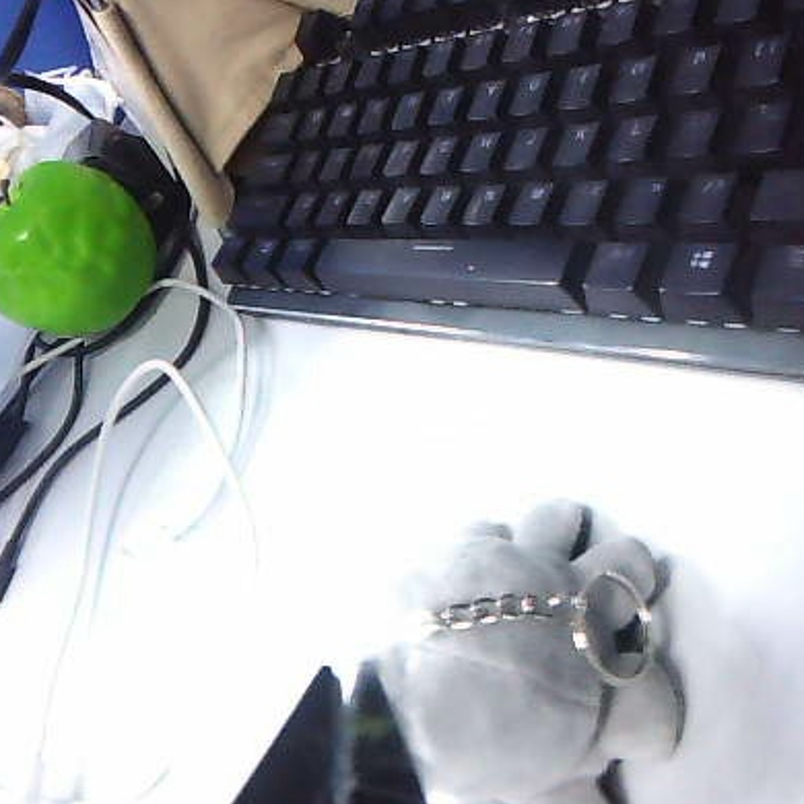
Query: Would carrying the small plush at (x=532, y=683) to the green apple move it farther from the camera or closer to the camera?
Result: farther
Query: To line the gripper up with the small plush along the image's horizontal axis, should it move left or right?
Result: right
Query: Can you say whether moving the gripper left would take it away from the green apple? (yes/no)
Result: no
Query: Which way do you shift the gripper sideways to narrow the gap between it and the keyboard at (x=776, y=145)?
Result: right
Query: Down or up in the image: which way moves the gripper away from the small plush?
Result: up
